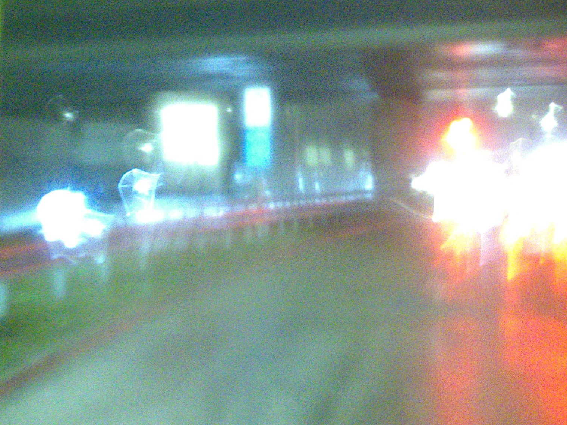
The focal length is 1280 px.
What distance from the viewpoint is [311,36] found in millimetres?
34549

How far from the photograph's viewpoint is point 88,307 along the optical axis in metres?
14.0

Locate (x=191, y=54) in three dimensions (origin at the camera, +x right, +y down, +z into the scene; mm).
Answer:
(-2609, -4432, 36032)

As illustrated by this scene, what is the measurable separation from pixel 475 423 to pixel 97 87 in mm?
8561

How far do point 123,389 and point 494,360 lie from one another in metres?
3.67

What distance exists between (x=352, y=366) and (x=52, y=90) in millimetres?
6272

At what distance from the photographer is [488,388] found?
33.3ft

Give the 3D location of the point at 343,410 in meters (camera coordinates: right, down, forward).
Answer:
(0.42, 1.39, 9.02)

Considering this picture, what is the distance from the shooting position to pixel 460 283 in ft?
63.6

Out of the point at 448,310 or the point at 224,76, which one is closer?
the point at 448,310

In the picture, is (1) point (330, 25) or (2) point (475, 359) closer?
(2) point (475, 359)

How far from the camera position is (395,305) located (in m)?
16.5

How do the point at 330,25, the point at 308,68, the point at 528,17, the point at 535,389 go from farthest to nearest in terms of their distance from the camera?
the point at 330,25, the point at 528,17, the point at 308,68, the point at 535,389

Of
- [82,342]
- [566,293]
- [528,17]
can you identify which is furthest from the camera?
[528,17]

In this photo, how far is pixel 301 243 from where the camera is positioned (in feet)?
87.8

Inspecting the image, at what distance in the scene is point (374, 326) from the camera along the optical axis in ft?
46.1

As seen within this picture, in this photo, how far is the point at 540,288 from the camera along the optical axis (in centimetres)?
1818

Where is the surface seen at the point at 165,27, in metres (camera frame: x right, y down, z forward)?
(-3.35, -5.22, 36.26)

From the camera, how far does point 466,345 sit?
1279 cm

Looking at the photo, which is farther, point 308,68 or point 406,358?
point 308,68

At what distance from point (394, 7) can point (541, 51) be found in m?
4.08

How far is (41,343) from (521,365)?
13.8 ft

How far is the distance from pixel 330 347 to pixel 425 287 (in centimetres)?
681
